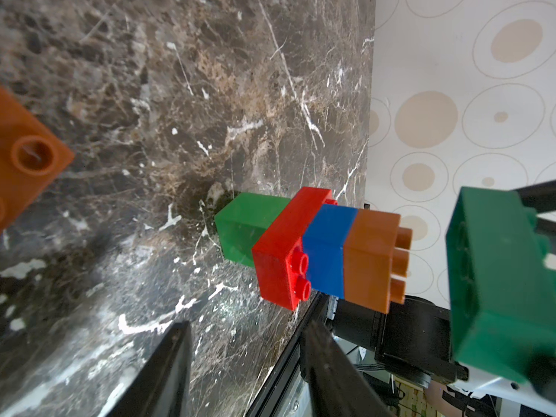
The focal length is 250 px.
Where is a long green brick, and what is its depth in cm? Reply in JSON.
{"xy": [248, 215], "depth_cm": 15.2}
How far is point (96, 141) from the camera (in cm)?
9.6
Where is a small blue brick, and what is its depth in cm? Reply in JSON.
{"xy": [327, 232], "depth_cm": 12.2}
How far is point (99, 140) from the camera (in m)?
0.097
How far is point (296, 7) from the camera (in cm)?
21.4
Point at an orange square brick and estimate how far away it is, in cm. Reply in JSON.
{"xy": [374, 261], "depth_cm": 10.8}
